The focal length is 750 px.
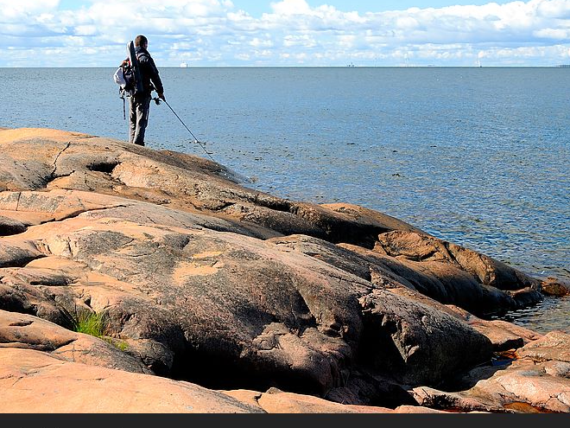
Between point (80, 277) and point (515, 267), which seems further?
point (515, 267)

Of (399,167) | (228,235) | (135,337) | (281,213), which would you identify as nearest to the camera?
(135,337)

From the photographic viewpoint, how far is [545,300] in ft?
70.9

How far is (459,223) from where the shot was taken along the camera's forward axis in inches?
1157

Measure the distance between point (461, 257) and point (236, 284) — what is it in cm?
1203

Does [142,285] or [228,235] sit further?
[228,235]

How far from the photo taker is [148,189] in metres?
19.1

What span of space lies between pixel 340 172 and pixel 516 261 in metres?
17.6

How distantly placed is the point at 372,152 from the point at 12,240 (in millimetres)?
39486

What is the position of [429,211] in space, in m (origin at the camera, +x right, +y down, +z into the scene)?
(6.08, -0.11, 31.50)

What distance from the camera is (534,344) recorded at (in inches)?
607

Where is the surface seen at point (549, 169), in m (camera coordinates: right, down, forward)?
(15.58, -2.64, 43.82)

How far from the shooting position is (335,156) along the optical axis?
4836cm

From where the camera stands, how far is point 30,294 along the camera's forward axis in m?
9.66

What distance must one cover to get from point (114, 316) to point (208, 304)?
1.53 m

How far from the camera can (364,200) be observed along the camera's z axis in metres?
33.8

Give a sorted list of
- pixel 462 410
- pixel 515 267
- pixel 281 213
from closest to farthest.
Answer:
pixel 462 410, pixel 281 213, pixel 515 267

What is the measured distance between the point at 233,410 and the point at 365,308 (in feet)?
20.6

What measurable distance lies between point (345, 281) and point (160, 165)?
876 centimetres

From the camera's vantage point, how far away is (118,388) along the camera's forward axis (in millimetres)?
7013

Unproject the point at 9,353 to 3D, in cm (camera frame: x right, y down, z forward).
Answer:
(-277, 140, 774)

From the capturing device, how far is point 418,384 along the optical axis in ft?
42.1

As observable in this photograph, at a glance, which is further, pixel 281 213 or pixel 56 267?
pixel 281 213
